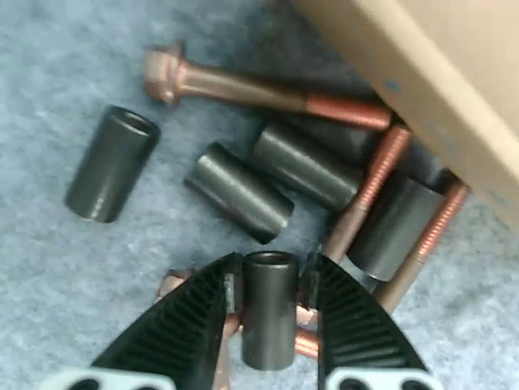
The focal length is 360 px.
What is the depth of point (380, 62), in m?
0.08
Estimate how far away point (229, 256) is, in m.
0.12
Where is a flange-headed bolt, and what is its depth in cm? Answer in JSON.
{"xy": [244, 85], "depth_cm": 10.7}
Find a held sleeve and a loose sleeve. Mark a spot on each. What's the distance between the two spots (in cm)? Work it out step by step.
Held sleeve: at (269, 321), depth ≈ 11.2 cm
Loose sleeve: at (109, 162), depth ≈ 11.0 cm
Gap across the image ≈ 6.8 cm
Depth gap = 11.2 − 11.0 = 0.2 cm
Distance = √(gap across the image² + depth gap²) = √(6.8² + 0.2²) = 6.8 cm
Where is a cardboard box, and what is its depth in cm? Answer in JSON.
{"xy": [422, 73], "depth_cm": 6.7}
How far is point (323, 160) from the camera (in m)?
0.11
